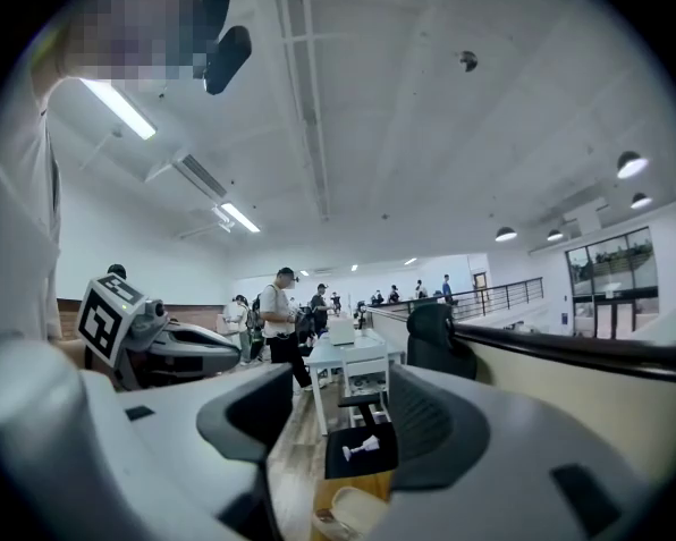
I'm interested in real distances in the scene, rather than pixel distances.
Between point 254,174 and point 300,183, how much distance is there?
0.850 metres

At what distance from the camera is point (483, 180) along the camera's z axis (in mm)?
2997

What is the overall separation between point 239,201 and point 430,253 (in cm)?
476.6

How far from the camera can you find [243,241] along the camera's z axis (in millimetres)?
4512

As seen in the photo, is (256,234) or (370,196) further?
(256,234)

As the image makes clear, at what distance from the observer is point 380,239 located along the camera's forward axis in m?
4.416

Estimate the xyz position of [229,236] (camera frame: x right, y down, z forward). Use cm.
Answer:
(-309.2, -99.5, 441.4)

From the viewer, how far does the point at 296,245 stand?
14.657 ft

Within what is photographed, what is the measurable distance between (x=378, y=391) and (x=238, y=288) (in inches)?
179.10

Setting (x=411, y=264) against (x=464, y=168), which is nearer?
(x=464, y=168)

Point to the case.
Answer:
(346,515)

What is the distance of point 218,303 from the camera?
3.823 meters

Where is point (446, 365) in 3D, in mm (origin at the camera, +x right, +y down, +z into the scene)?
(424, 370, 545)

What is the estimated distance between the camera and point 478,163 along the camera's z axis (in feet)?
8.636

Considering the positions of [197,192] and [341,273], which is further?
[341,273]

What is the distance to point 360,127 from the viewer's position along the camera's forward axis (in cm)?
210.6

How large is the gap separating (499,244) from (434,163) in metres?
3.628

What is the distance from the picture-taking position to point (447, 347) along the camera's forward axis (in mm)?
505
